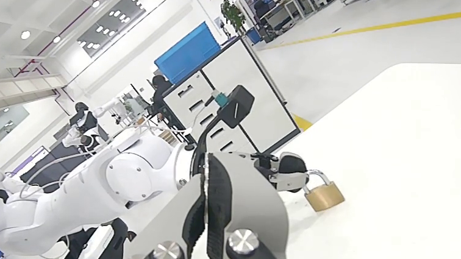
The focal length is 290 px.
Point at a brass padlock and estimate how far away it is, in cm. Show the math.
Location: (323, 197)
Edges: (306, 199), (332, 181)
Size in the image = √((332 − 306)² + (199 − 181)²) = 32 px
Actual size ≈ 4.3 cm
Distance from the camera = focal length × actual size ÷ size in the image = 290 × 4.3 ÷ 32 = 39.0 cm
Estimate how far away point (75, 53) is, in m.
5.914
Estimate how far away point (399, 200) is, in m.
0.340
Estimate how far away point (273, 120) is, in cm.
234.9
